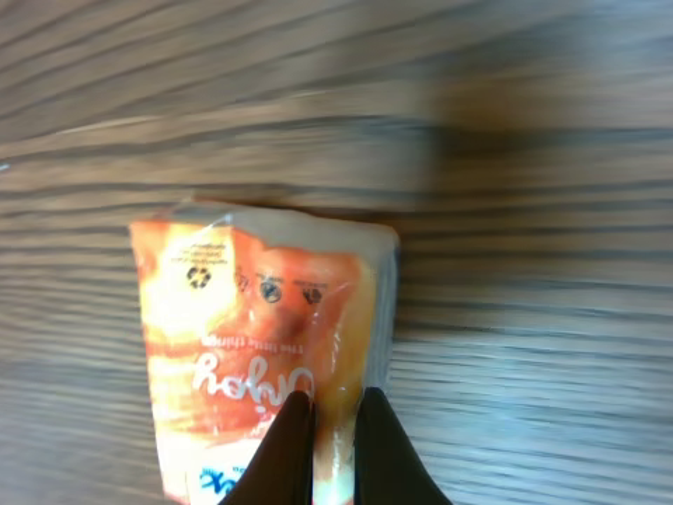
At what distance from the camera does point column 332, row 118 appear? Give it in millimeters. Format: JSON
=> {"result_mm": 97}
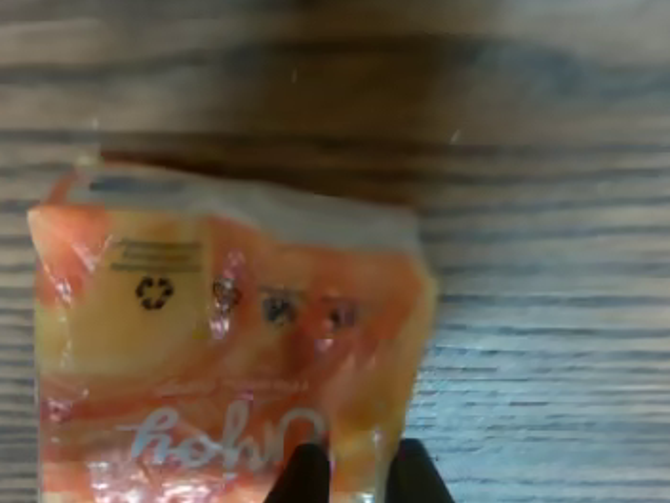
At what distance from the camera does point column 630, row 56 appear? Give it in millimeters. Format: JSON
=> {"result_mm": 86}
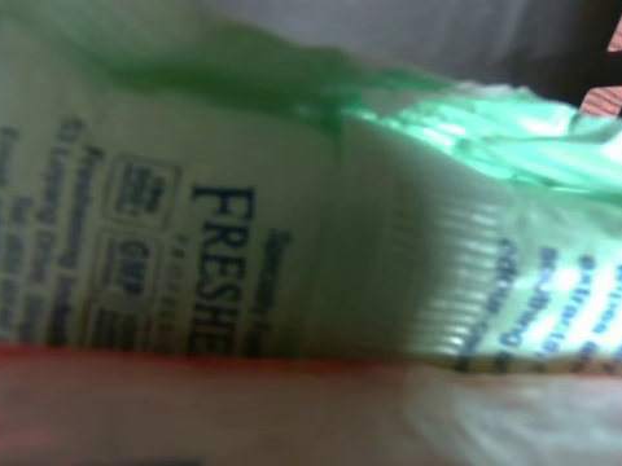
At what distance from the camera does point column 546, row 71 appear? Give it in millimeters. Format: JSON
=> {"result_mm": 132}
